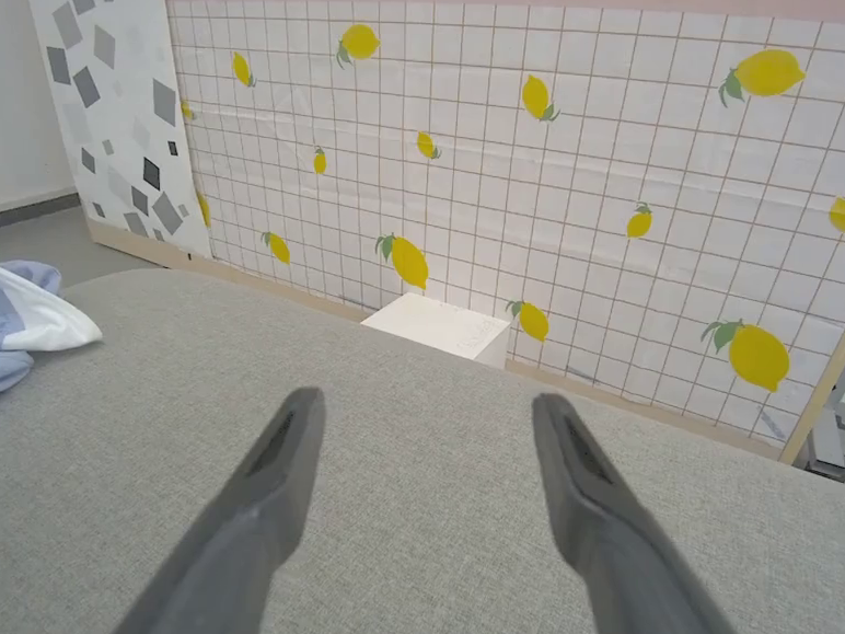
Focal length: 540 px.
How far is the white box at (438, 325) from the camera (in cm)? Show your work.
Actual size ≈ 23.7 cm
Edges: (382, 308), (507, 346)
Size in pixels = √((507 − 382)² + (346 − 308)²) = 131 px
Depth = focal length × actual size / size in pixels = 540 × 23.7 / 131 = 97.7 cm
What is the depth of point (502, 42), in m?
0.766
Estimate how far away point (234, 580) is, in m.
0.071
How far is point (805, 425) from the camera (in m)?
0.781
